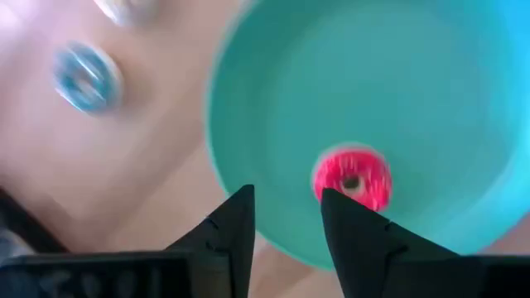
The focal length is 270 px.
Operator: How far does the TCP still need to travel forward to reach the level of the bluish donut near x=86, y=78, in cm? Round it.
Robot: Estimated 13cm.
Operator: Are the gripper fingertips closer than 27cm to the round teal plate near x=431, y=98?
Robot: yes
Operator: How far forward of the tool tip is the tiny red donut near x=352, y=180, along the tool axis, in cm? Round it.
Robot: Looks like 7cm.
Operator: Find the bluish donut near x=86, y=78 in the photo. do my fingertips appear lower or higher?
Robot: The fingertips are lower in the photo.
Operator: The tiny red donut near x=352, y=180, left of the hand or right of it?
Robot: Looks like right.
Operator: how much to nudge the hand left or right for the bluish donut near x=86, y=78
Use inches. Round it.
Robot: For the bluish donut near x=86, y=78: 6in to the left.
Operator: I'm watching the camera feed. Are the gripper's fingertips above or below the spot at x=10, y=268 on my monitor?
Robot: In the picture, the gripper's fingertips are above the spot at x=10, y=268.
